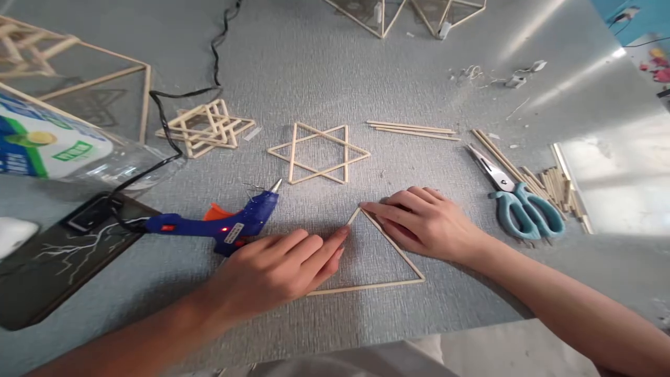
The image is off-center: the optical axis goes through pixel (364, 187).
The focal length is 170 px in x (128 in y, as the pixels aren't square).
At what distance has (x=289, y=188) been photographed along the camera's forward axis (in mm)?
235

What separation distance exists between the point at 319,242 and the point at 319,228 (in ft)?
0.12

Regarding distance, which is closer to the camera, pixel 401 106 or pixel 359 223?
pixel 359 223

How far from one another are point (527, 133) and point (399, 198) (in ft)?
1.01

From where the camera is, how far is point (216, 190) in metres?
0.23

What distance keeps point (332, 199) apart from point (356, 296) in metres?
0.16

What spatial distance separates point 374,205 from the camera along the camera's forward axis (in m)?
0.21

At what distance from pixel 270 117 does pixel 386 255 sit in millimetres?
315

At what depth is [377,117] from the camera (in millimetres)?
281

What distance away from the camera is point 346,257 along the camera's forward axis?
215 millimetres

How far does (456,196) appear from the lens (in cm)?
25.5

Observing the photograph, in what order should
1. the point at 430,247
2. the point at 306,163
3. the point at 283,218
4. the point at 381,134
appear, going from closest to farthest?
1. the point at 430,247
2. the point at 283,218
3. the point at 306,163
4. the point at 381,134

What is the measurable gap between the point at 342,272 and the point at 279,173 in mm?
191

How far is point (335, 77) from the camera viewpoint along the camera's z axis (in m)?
0.30

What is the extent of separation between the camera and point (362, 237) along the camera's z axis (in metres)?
0.22

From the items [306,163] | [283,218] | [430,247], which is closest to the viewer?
[430,247]

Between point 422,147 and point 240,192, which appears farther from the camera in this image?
point 422,147

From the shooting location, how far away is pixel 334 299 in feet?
0.66

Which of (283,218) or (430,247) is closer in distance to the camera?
(430,247)

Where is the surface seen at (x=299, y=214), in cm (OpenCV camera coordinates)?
(-8.6, 4.7, 22.6)

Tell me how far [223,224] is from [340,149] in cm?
19.3

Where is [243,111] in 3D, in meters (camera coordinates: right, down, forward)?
(-0.187, -0.155, 0.263)

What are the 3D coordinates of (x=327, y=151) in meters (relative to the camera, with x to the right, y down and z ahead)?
(-0.055, -0.071, 0.255)
